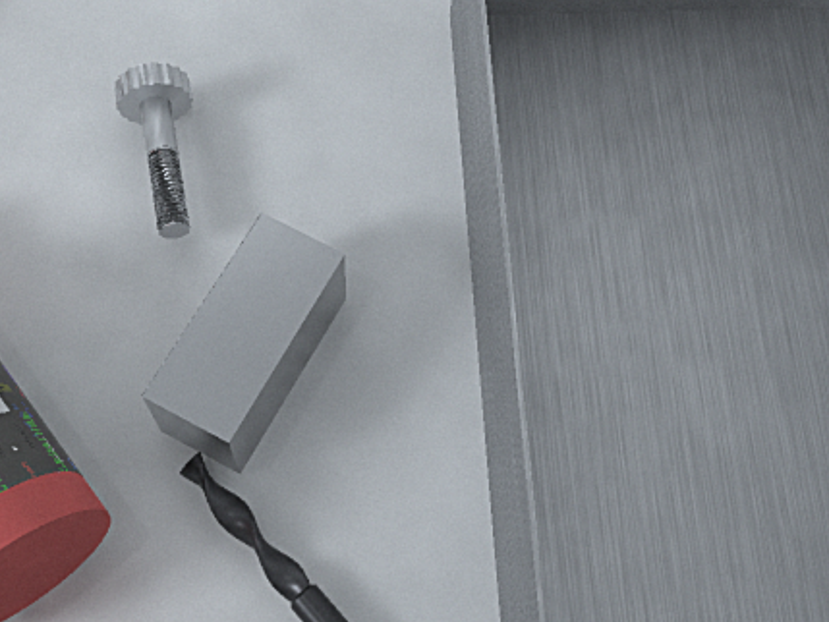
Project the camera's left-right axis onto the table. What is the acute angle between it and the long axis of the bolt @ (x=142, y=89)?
78 degrees
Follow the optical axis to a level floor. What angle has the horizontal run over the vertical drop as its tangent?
23 degrees
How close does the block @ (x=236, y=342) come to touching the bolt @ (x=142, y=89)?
2.8 centimeters
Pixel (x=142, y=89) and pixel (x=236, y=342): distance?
11.5 centimeters
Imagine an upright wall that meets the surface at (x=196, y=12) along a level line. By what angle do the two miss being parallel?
90 degrees
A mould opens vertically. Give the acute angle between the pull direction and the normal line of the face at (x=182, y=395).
0 degrees
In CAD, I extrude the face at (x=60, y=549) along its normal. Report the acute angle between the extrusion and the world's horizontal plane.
0 degrees
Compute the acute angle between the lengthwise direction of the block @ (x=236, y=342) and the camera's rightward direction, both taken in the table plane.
62 degrees
